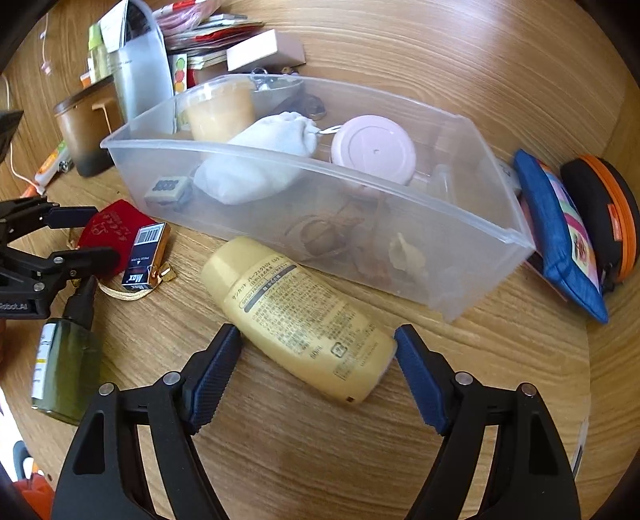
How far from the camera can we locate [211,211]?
0.132 m

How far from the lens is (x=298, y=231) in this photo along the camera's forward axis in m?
0.124

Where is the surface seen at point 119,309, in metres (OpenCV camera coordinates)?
(-0.125, 0.028, 0.119)

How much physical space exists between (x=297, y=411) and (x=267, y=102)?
26.7 centimetres

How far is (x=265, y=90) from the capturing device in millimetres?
200

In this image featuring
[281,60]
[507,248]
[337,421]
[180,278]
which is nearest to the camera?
[507,248]

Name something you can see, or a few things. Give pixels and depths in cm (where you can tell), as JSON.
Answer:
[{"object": "cream lotion bottle", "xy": [300, 315], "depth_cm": 10.5}, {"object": "clear plastic bin", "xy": [459, 224]}, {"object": "blue pouch", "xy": [560, 235]}, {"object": "green spray bottle", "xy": [64, 360]}, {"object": "orange-black case", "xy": [604, 216]}]

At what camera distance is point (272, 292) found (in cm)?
11.0

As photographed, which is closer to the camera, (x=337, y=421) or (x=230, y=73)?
(x=337, y=421)

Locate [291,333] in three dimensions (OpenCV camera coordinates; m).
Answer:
(-0.010, 0.028, 0.101)

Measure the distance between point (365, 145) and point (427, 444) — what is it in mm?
184

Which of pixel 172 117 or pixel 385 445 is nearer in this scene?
pixel 385 445

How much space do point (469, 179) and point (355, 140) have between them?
88 millimetres

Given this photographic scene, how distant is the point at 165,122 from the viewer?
150 mm

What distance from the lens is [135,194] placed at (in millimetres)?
146

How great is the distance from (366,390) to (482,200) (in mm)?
124

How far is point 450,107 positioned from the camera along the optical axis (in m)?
0.222

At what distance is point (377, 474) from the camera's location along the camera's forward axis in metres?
0.085
